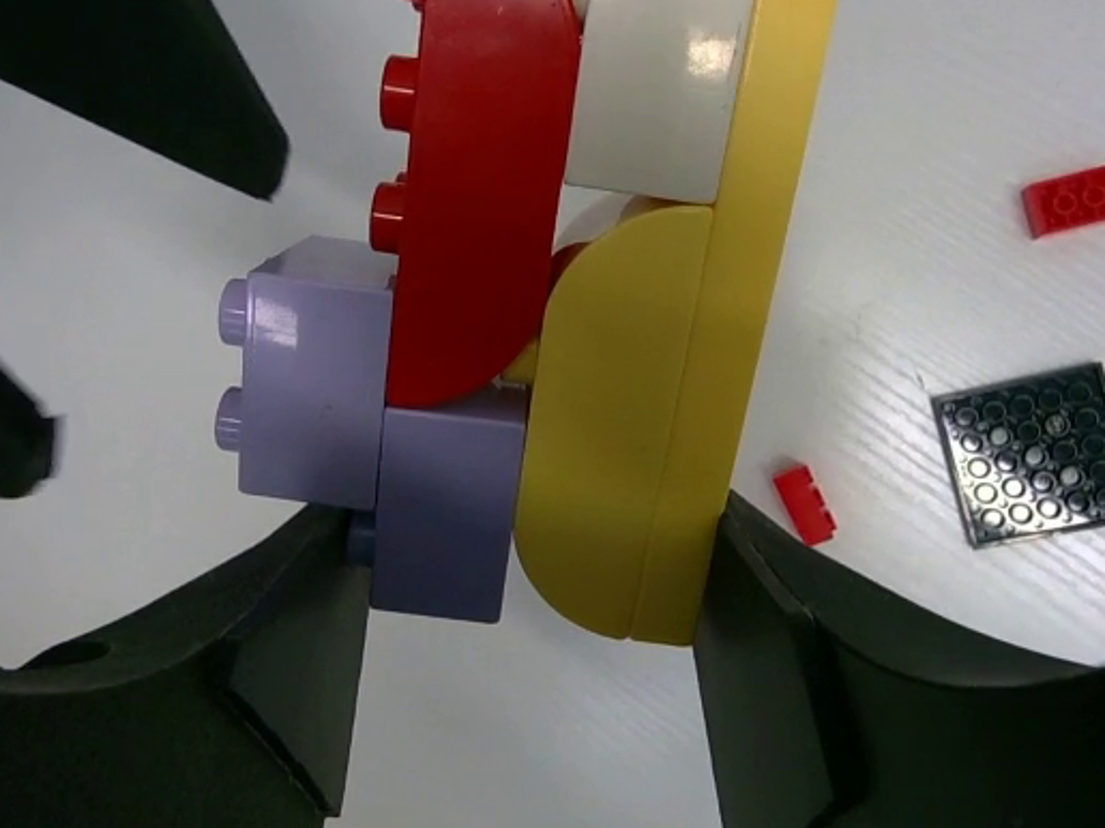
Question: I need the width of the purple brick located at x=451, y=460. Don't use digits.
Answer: two centimetres

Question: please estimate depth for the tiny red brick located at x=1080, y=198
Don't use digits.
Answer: twenty-five centimetres

